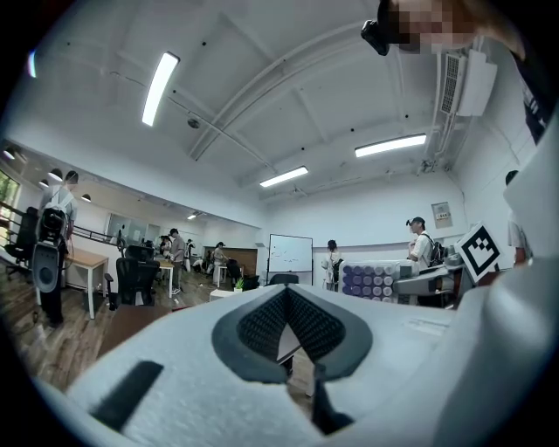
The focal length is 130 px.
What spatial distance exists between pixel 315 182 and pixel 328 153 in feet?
3.321

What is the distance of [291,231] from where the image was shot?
156.62 inches

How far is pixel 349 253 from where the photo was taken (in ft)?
9.567

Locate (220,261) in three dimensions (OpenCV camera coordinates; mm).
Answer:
(-2148, 1382, 4210)

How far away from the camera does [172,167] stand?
2.369m

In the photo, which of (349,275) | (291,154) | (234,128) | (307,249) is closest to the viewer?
(349,275)

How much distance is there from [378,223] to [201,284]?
5.385m

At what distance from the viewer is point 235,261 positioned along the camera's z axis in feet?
9.883

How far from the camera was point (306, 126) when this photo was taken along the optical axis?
2.096 meters

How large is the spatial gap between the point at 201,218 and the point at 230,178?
3.204 m

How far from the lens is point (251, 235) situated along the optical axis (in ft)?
16.898

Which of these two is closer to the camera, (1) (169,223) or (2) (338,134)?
(2) (338,134)

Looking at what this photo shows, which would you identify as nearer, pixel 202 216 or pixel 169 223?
pixel 169 223

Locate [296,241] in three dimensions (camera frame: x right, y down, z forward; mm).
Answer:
(352, 503, 3304)

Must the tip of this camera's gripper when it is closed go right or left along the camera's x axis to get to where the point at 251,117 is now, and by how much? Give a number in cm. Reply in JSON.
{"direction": "left", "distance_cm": 53.0}

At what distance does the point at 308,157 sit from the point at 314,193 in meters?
1.237

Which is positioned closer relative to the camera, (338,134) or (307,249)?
(338,134)

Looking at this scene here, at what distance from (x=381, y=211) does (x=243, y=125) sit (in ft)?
11.200

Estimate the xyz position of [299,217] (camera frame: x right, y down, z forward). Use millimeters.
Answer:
(495, -115, 3928)

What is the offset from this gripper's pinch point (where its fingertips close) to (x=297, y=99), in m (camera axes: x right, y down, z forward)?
(0.222, -1.980, 1.507)

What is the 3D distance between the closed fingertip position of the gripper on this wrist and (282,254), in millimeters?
3056

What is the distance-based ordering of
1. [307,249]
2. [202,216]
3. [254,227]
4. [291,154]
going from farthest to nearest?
[202,216], [254,227], [307,249], [291,154]

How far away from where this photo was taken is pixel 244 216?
13.216ft

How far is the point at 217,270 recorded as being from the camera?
3975mm

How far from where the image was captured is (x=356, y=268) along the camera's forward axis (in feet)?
0.743

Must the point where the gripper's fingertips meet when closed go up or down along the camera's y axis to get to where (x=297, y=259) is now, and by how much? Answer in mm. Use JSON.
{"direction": "down", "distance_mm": 897}

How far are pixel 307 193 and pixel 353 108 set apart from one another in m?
2.523
